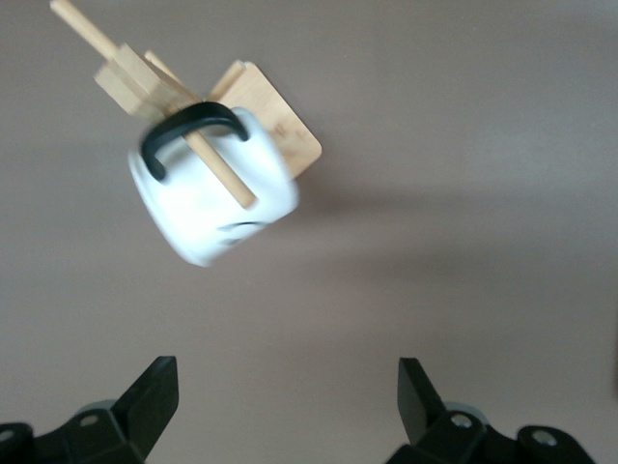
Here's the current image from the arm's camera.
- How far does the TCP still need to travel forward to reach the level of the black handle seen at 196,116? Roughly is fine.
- 6 cm.
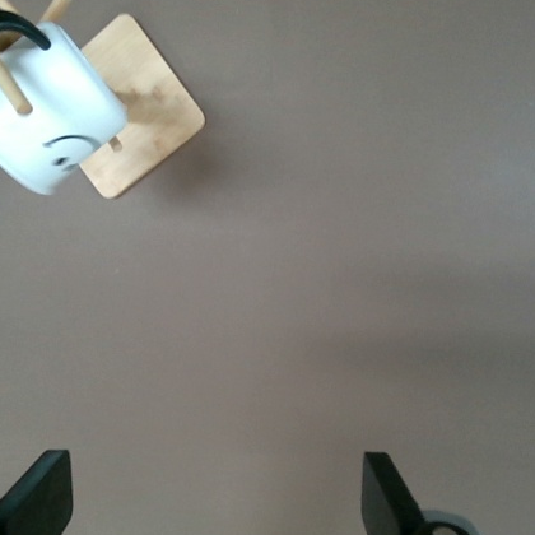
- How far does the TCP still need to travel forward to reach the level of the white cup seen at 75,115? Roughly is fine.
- 19 cm.
